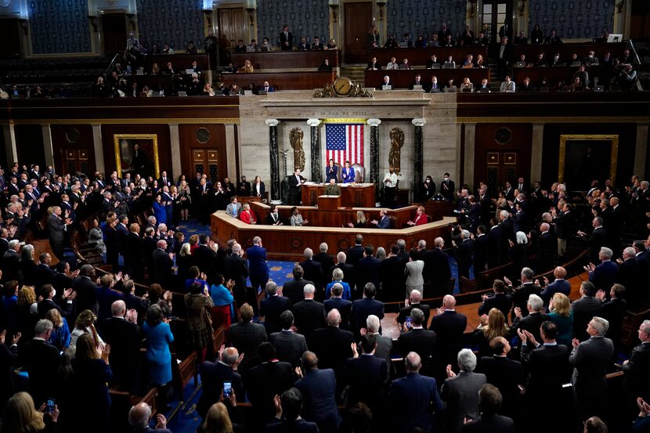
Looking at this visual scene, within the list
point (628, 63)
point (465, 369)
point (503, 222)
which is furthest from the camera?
point (628, 63)

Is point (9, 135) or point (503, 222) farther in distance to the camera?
point (9, 135)

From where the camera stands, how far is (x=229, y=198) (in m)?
17.8

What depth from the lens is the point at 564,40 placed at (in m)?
21.0

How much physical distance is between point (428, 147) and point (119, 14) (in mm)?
14479

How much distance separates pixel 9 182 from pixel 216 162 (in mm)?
6422

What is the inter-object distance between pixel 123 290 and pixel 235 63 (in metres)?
14.7

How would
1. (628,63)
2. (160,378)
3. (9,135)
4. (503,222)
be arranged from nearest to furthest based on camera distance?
(160,378), (503,222), (628,63), (9,135)

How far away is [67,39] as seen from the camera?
80.6 ft

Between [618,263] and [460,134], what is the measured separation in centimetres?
931

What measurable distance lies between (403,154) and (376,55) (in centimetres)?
362

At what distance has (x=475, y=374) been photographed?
4.94 m

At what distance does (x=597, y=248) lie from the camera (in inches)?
400

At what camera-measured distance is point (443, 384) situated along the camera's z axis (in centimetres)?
504

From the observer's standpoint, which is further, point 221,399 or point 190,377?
point 190,377

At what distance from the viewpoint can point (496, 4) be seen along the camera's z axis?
21219mm

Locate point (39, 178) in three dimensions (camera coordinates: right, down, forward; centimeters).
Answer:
(-844, -113, 1750)

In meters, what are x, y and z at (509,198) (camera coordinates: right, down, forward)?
(4.88, -0.48, 15.65)

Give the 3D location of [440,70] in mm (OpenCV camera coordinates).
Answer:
(3495, -4431, 17906)

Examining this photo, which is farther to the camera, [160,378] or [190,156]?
[190,156]

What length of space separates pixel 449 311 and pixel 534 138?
12.3m

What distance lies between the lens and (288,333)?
580cm

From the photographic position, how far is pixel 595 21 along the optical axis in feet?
67.6
